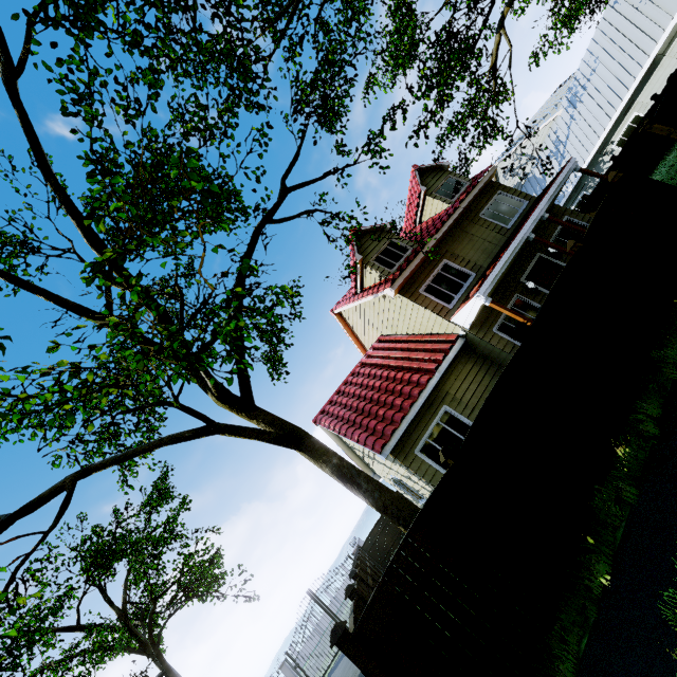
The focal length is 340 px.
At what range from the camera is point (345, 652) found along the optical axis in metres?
4.33

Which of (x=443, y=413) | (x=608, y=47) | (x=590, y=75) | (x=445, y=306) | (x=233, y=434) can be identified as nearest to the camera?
(x=233, y=434)

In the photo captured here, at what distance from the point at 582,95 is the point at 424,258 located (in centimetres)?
1798

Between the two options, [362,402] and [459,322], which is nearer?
[459,322]

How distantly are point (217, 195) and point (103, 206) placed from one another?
1.26 m

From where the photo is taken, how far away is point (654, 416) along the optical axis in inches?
203

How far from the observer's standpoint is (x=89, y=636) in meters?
14.1

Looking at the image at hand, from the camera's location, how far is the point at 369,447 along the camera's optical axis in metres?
11.1

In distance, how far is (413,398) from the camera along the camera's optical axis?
1155 centimetres

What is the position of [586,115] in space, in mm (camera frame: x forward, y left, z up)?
(20688, -15160, 13608)

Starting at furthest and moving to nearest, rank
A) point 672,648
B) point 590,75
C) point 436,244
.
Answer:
point 590,75 > point 436,244 > point 672,648

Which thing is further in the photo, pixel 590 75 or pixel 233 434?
pixel 590 75

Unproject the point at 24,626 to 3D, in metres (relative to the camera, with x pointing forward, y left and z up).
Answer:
(5.39, 4.99, -4.59)

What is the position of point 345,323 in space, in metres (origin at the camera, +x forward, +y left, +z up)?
(18.14, -0.37, 0.82)

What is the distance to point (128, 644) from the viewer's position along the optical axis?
48.1 ft

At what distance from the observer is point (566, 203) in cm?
2412

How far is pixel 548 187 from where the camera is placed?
12961mm

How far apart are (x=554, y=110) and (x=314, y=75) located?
73.6 ft

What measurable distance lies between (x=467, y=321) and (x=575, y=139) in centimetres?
1902

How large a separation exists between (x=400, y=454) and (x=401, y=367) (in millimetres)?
3550

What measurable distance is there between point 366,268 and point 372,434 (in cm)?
664

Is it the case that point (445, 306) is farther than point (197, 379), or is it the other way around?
point (445, 306)

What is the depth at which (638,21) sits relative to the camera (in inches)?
662
